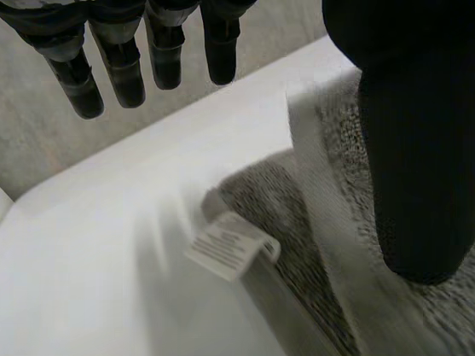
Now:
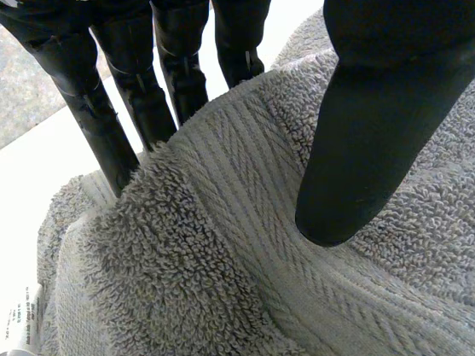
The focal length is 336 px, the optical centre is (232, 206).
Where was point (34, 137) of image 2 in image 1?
[193, 111]
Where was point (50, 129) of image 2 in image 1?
[208, 105]
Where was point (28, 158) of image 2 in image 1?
[188, 126]
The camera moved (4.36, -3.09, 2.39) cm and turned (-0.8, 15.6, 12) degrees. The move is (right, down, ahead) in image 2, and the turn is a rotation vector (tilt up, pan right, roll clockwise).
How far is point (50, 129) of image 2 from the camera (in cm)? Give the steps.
Same point in image 1: (208, 105)
Lens distortion: small
With the camera's turn undone = (208, 105) rotated by (0.8, -15.6, -12) degrees = (89, 111)
Parallax in x = 89 - 50 = 39 px
Pixels from centre = 89 - 232 = -143 px
Depth = (focal length * move right - pixels from centre * move ahead) / parallax = (336 * 4.36 - (-143) * 2.39) / 39 = (1464.96 - (-341.77)) / 39 = 1806.73 / 39 = 46.3 cm
